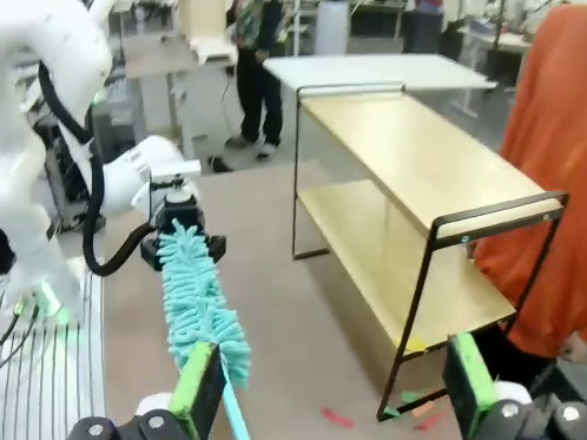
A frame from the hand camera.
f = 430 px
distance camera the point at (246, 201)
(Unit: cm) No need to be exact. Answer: 107 cm
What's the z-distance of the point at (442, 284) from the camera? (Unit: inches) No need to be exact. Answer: 22 in
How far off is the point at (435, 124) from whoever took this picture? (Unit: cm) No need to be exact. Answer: 61 cm
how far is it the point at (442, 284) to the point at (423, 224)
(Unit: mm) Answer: 202 mm
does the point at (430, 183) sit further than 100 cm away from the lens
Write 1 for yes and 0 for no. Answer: 0
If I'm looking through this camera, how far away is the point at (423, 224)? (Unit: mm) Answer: 398 mm
